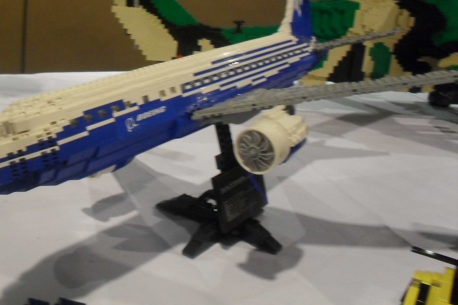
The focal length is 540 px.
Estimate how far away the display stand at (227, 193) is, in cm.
64.1
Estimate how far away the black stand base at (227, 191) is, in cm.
64.1
